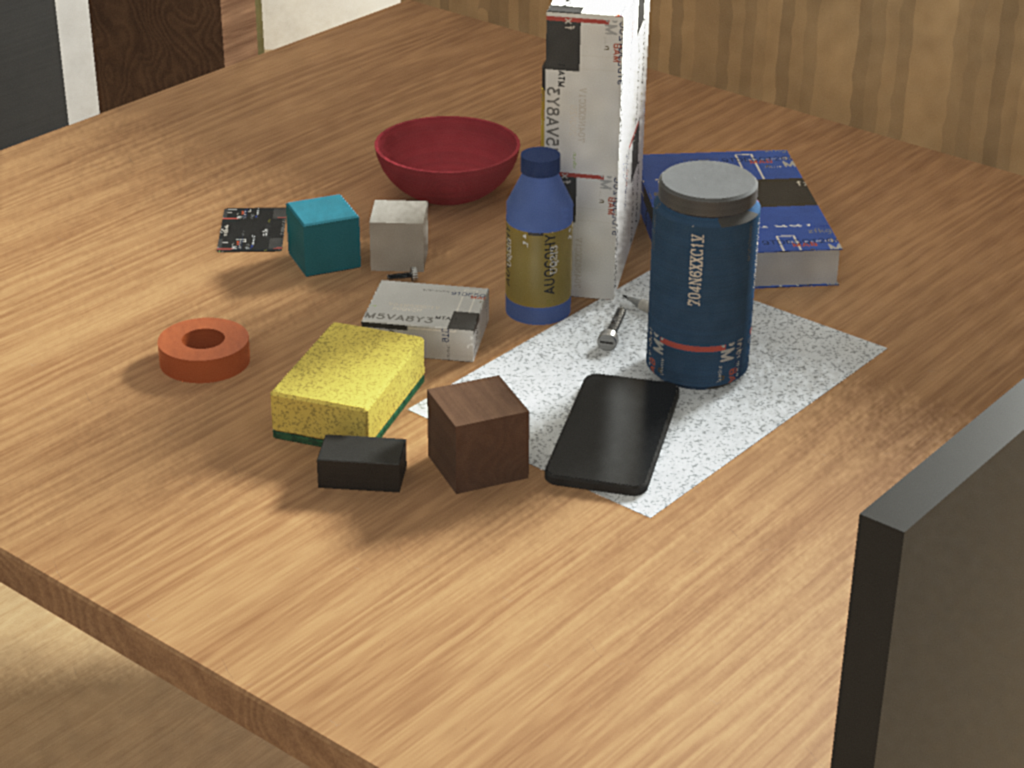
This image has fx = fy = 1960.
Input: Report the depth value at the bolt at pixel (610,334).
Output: The camera sees the bolt at pixel (610,334) at a depth of 1.47 m.
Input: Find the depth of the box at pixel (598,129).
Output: Measured from the camera, the box at pixel (598,129) is 1.48 m away.
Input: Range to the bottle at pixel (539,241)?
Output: The depth of the bottle at pixel (539,241) is 1.48 m.
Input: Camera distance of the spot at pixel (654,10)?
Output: The spot at pixel (654,10) sits 1.97 m from the camera.
